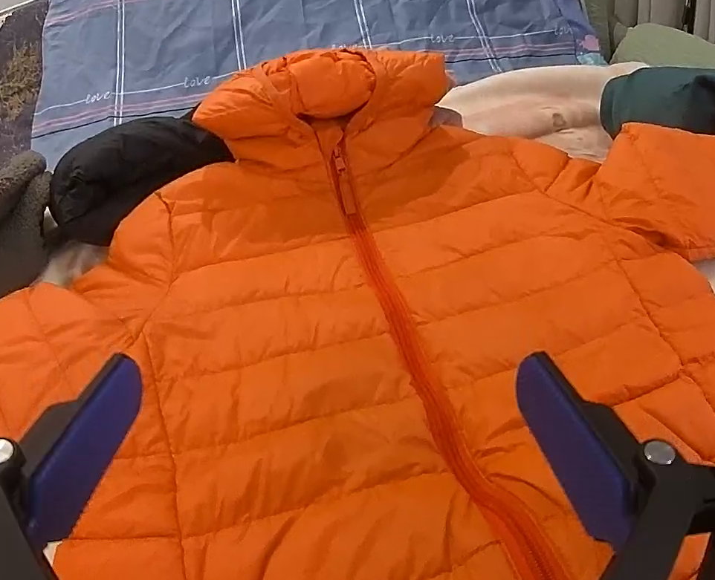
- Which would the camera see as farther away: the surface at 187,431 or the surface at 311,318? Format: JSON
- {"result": "surface at 311,318"}
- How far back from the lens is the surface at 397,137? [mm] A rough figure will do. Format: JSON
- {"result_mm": 405}
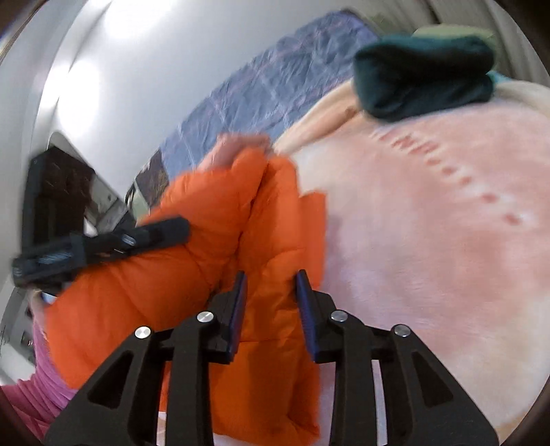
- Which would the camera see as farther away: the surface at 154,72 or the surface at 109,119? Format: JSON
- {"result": "surface at 109,119"}
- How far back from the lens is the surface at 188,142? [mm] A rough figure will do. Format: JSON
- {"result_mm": 1176}
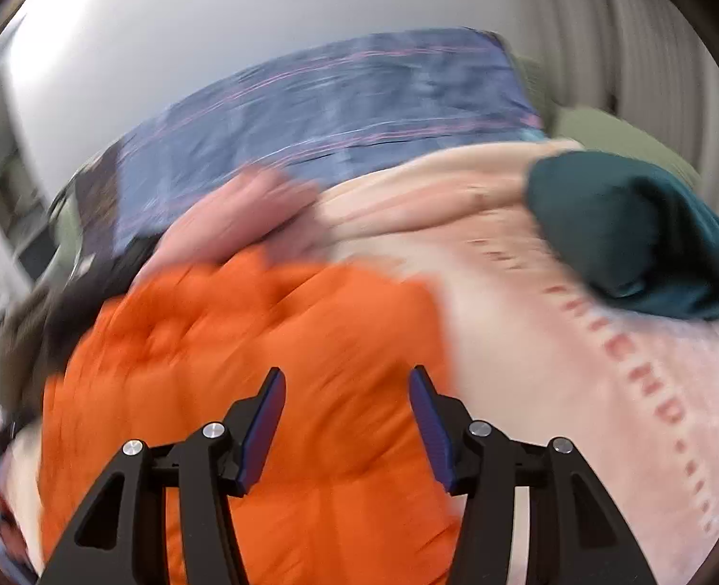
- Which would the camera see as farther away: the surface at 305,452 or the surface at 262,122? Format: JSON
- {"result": "surface at 262,122"}
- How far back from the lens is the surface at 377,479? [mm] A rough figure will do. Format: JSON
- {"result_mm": 131}
